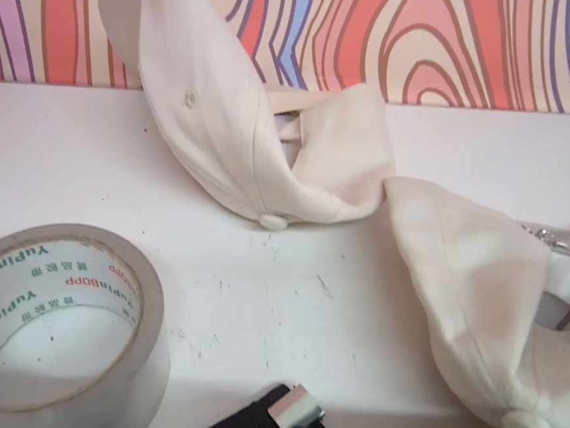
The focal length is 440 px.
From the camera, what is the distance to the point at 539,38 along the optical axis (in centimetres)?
46.0

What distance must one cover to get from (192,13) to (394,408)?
19.9cm

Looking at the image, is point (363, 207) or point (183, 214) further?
point (183, 214)

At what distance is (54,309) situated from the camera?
0.205 m

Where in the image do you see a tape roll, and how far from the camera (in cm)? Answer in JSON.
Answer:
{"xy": [38, 348], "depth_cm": 18.9}

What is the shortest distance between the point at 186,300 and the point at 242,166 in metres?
0.074

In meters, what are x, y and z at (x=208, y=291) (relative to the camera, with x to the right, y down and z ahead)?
(-0.044, 0.041, 0.237)

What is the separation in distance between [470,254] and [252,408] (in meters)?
0.115

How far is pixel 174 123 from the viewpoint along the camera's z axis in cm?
22.7

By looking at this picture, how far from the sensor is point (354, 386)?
0.689ft

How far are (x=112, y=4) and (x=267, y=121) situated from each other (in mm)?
184

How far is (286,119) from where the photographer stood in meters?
0.343

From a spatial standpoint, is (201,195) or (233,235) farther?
(201,195)

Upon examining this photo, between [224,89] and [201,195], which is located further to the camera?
[201,195]

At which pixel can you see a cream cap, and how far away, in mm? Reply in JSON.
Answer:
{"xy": [214, 92], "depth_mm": 210}

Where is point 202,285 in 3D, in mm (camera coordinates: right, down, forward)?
(-47, 38, 239)

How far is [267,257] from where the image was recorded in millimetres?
264

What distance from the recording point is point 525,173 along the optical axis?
37.5cm

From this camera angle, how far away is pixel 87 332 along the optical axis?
20.1cm
